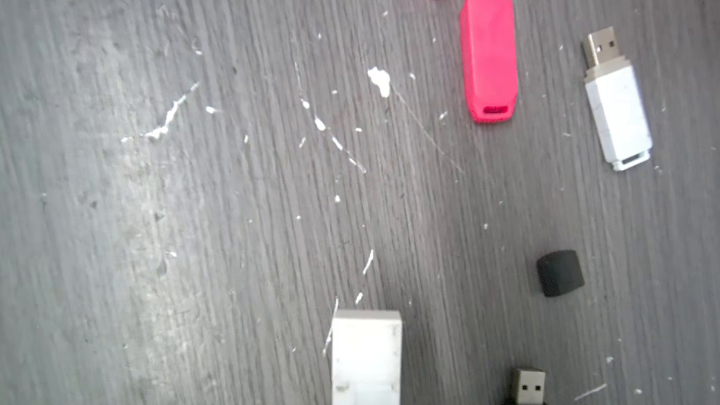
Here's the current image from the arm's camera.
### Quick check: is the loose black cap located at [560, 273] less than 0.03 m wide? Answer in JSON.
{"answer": true}

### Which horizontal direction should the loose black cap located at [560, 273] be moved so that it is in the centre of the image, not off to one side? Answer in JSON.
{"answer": "left"}

